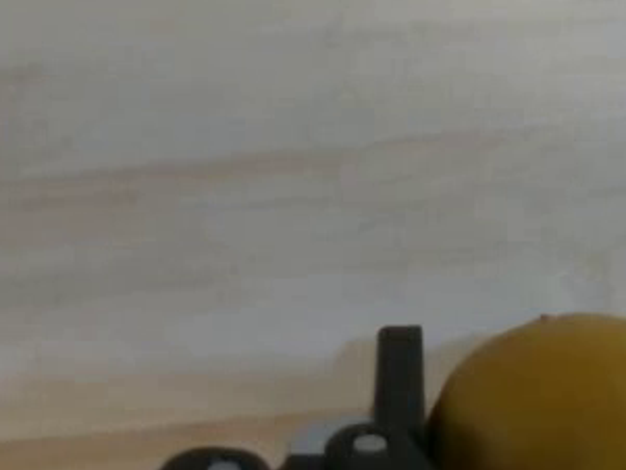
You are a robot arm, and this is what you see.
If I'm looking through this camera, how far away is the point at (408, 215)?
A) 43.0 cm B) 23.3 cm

B

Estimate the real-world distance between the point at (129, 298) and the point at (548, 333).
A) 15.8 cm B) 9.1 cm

B

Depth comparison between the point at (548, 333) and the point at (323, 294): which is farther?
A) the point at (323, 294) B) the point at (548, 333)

A

